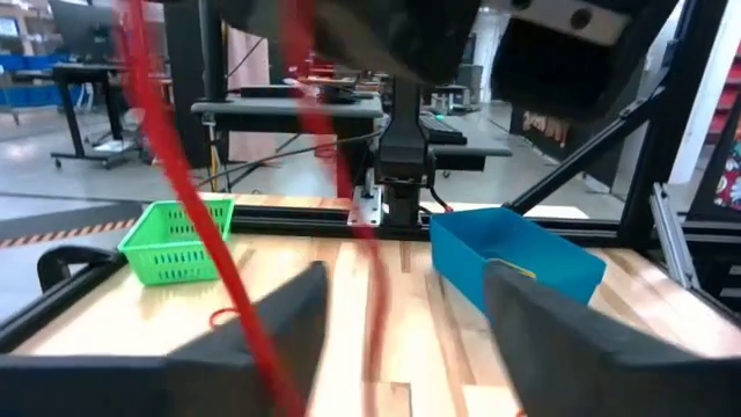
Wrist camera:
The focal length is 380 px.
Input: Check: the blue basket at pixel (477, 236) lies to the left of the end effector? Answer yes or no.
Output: no
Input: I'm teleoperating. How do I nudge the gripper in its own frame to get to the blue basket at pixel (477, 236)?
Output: The fingertips will meet the blue basket at pixel (477, 236) after a gripper-frame move of 13.7 cm to the right, 16.1 cm down and 39.6 cm forward.
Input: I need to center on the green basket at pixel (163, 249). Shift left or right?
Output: I'm going with left.
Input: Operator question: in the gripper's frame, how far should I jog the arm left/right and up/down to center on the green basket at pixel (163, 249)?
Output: The gripper should go 24.7 cm to the left and 12.7 cm down.
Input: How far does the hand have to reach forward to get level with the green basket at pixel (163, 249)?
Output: The green basket at pixel (163, 249): 28.2 cm.
